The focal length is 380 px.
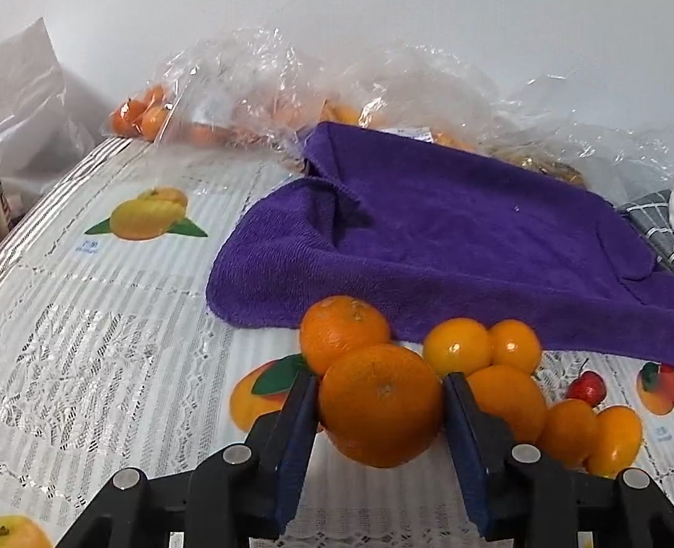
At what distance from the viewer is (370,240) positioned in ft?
0.810

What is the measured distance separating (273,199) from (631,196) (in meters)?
0.500

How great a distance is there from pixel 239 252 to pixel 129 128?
0.259 meters

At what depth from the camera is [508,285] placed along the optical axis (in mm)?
184

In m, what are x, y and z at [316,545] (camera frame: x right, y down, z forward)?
(-0.010, 0.095, 0.110)

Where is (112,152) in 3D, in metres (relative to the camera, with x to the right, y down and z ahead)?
(-0.221, -0.117, 0.308)

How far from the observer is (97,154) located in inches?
11.95

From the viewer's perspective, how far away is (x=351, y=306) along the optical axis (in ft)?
0.541

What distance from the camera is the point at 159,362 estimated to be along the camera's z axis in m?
0.158

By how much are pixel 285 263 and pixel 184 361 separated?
6.6 cm

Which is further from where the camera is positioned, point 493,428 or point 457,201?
point 457,201

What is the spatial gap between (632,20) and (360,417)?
616 mm

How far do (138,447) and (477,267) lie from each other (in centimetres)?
22.7

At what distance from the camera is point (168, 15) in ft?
1.186

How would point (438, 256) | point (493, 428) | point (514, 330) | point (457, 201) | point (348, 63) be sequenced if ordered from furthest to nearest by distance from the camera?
1. point (348, 63)
2. point (457, 201)
3. point (438, 256)
4. point (514, 330)
5. point (493, 428)

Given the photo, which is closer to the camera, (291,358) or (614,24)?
(291,358)

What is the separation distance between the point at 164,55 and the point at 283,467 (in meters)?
0.503

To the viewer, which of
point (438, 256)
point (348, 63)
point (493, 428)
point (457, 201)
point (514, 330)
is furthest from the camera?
point (348, 63)

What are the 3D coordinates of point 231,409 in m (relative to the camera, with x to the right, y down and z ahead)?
(-0.045, 0.056, 0.148)

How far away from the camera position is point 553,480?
6.0 centimetres

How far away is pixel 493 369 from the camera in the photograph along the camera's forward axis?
0.486 ft

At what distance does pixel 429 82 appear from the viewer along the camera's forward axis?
372 millimetres

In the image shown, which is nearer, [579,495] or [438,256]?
[579,495]
